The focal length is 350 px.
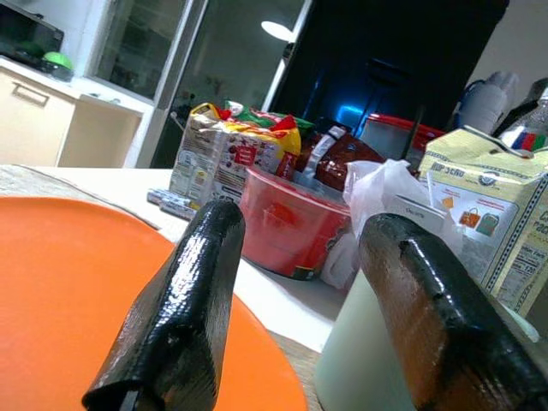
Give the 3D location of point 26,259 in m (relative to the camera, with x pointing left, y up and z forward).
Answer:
(0.133, -0.031, 0.184)

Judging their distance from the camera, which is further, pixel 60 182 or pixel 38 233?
pixel 60 182

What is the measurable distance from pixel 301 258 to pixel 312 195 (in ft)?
0.22

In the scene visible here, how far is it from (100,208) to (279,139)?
0.739 feet

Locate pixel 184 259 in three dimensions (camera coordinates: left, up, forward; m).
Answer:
(0.017, -0.011, 0.067)

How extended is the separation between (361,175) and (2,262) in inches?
11.88

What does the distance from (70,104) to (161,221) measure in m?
1.50

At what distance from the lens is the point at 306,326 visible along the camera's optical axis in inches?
10.36

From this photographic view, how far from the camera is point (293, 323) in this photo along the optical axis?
0.855 ft

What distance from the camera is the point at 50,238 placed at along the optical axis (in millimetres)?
211

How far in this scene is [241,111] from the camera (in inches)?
21.32

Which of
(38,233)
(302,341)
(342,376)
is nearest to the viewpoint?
(342,376)

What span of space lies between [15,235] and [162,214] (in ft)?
0.61

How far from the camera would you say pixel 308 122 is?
1.734 ft

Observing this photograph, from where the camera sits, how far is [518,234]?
300 mm

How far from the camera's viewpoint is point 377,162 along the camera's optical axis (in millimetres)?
429

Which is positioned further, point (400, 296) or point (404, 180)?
point (404, 180)

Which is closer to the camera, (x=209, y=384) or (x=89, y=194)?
(x=209, y=384)

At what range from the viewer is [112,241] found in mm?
239

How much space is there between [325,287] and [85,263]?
0.23m

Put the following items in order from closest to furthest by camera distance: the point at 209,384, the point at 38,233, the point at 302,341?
the point at 209,384 → the point at 38,233 → the point at 302,341

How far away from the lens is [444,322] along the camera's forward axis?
0.06m

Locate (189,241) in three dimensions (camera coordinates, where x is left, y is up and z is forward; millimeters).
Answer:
(18, -8, 73)
